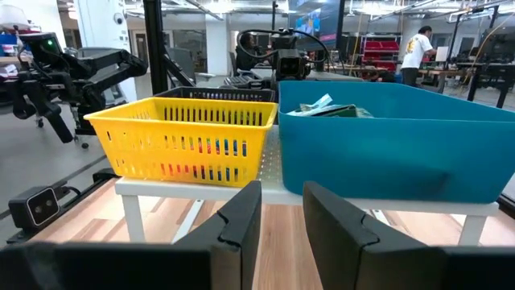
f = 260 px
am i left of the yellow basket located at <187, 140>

no

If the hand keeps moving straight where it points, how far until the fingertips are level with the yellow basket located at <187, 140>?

About 10.2 centimeters.

